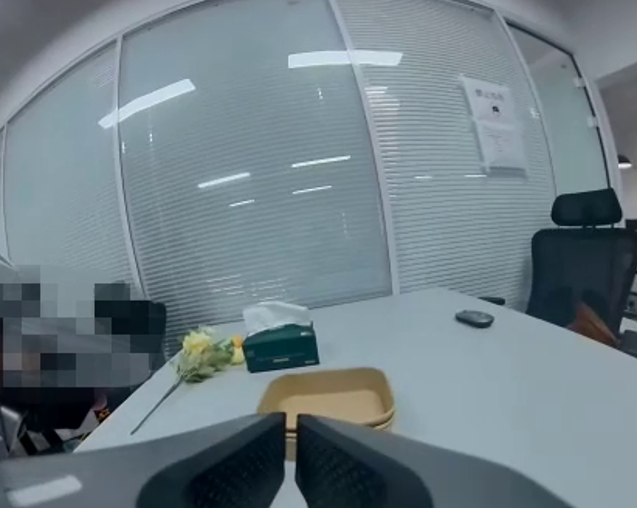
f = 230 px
<question>Would you say the container seen at (329, 397) sits under 530 mm away from the camera?</question>
<answer>yes</answer>
<question>how far away is the spot at (340, 395) from the camera in this shot
Report lengths in mm.</question>
<answer>about 319 mm</answer>
<question>From the camera's point of view, is the spot at (213, 152) more than 400 mm away?</question>
<answer>yes</answer>
